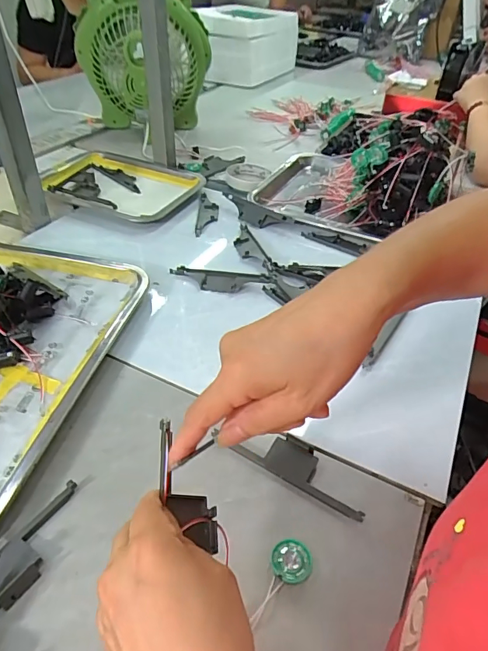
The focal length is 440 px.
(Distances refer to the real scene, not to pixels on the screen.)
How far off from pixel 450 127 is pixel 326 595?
0.636 meters

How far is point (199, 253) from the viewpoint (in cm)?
63.3

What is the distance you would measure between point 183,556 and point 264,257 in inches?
17.38

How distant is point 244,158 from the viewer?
882 mm

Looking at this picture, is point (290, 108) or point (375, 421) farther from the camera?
point (290, 108)

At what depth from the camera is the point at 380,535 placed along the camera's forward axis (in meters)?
0.334

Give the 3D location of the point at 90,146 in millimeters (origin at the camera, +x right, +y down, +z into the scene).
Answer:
(-320, -373, 923)

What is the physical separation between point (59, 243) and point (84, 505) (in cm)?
39.5

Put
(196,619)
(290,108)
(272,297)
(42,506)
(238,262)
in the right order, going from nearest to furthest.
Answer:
(196,619) → (42,506) → (272,297) → (238,262) → (290,108)

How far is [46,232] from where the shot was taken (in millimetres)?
646

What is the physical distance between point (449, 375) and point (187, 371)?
271 millimetres

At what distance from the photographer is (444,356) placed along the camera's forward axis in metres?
0.477

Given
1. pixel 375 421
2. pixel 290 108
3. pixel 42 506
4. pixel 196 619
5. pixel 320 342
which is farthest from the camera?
pixel 290 108

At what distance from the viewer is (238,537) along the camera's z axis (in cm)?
33.4

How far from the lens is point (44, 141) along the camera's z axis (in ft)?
2.987

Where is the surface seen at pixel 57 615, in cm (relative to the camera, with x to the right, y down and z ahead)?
(-12.2, 19.0, 29.1)

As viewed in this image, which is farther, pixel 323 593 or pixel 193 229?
pixel 193 229

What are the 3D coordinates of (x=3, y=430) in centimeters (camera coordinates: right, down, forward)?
(-21.1, 9.3, 38.9)

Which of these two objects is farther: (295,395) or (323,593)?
(323,593)

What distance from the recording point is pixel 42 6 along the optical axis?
0.907 m

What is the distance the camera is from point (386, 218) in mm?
642

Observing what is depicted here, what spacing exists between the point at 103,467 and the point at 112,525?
0.051m

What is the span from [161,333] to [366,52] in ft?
6.030
